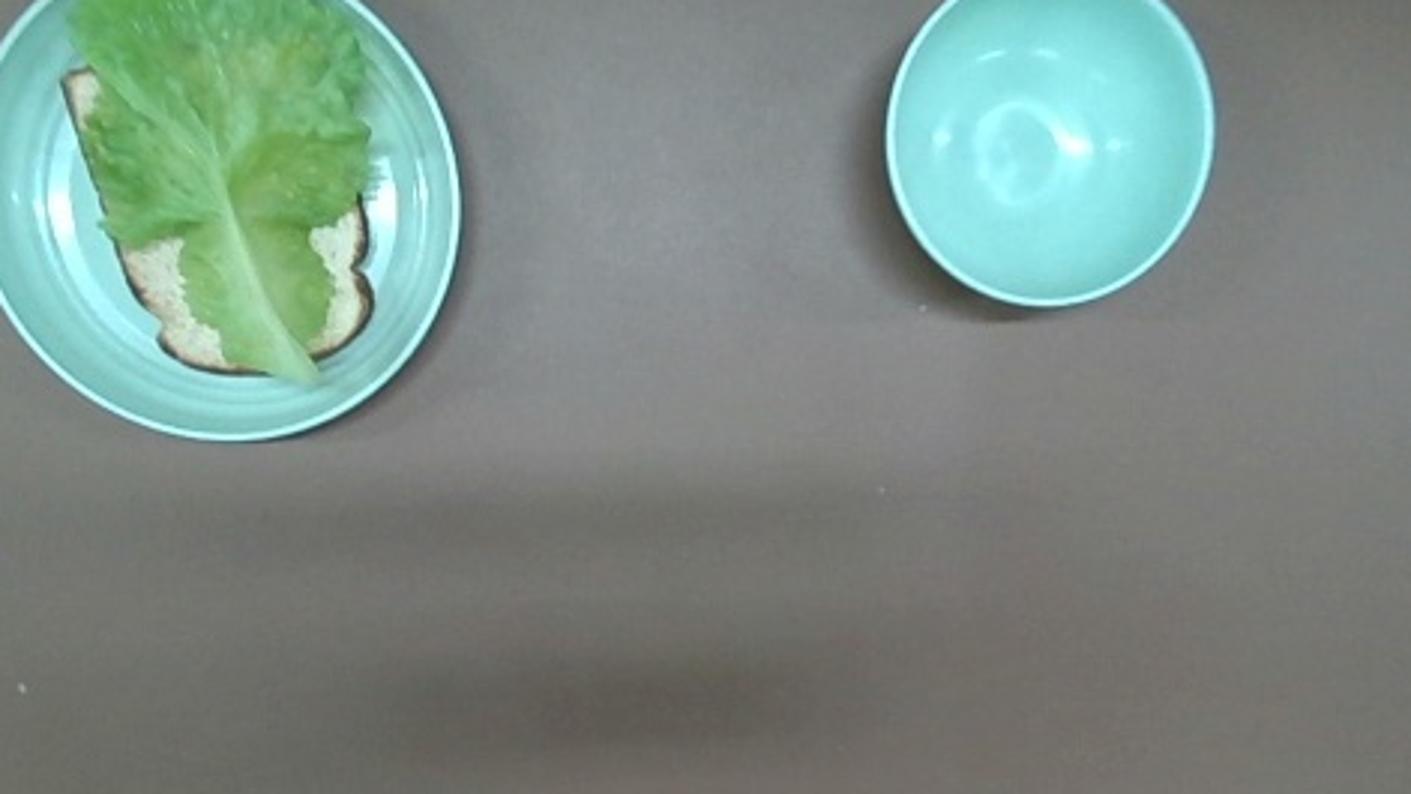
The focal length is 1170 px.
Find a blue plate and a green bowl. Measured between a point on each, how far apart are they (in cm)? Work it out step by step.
Blue plate: pixel (46, 253), depth ≈ 49.0 cm
Green bowl: pixel (1053, 103), depth ≈ 49.7 cm
Gap in the image plane ≈ 43.5 cm
Depth gap = 49.7 - 49.0 = 0.7 cm
Total distance = √(gap in the image plane² + depth gap²) = √(43.5² + 0.7²) = 43.5 cm
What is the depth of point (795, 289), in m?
0.521
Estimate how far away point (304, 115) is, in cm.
46.4
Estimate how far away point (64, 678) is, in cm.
53.2
